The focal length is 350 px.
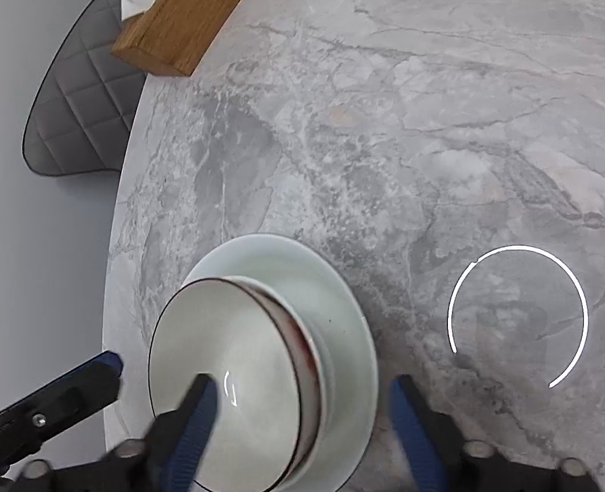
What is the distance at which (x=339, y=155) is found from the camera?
0.248m

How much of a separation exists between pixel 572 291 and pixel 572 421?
7.2 cm

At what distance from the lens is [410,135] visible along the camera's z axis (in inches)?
8.65

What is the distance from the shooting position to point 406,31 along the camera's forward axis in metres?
0.238

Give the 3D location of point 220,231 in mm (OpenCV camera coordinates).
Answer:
(-72, -14, 302)

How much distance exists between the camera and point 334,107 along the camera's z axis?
0.260 m

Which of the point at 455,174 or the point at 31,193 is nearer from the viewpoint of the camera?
the point at 455,174

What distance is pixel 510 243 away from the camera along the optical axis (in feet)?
0.565

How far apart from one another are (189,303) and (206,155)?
20.5 centimetres

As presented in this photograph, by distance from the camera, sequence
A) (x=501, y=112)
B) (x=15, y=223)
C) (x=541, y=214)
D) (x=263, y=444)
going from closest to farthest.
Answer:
(x=263, y=444)
(x=541, y=214)
(x=501, y=112)
(x=15, y=223)

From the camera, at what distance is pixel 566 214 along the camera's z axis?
15.6 cm

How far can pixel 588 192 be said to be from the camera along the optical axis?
14.9cm

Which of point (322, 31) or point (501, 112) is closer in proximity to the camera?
point (501, 112)

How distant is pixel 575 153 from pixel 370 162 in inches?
5.43

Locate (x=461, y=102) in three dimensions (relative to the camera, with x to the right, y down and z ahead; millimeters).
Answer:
(105, -99, 203)

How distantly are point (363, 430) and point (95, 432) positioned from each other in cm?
92.2

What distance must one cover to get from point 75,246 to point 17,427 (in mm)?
836

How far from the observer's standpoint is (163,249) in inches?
13.69

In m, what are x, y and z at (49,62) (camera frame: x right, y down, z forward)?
(-0.696, -0.546, 0.687)

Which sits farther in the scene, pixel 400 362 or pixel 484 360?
pixel 400 362

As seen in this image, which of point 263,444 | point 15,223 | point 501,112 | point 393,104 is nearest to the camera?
point 263,444

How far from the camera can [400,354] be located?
19.5 cm

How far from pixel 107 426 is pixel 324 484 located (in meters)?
0.383
